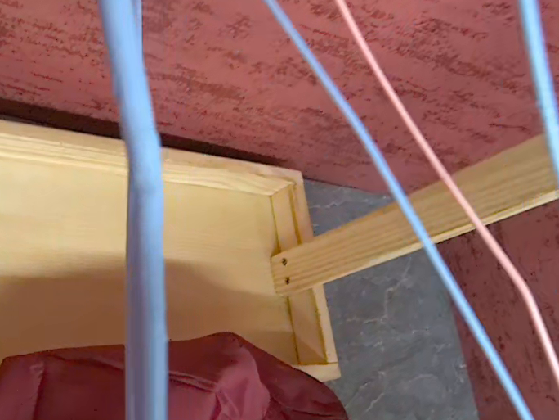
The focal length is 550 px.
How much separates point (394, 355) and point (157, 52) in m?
0.504

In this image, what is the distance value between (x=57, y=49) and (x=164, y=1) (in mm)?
113

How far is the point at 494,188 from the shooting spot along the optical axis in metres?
0.505

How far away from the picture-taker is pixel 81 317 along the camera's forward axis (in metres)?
0.514

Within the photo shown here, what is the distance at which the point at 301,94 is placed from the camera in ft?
1.992

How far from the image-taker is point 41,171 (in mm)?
532

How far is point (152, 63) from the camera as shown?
1.698 ft

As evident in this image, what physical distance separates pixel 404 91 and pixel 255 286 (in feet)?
0.858

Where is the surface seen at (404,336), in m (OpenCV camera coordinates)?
(0.159, 0.161, 0.825)

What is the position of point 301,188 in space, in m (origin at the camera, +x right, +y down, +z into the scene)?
(0.019, -0.025, 0.714)

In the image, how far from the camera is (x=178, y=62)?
20.52 inches

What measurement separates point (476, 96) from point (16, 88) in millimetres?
497

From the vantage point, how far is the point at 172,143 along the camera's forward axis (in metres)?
0.664

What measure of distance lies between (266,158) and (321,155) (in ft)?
0.226

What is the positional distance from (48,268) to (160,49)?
22.6cm

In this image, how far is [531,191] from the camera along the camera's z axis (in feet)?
1.589

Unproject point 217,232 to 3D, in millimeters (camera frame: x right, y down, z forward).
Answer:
(-79, 25, 662)

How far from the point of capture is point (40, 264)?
0.503m
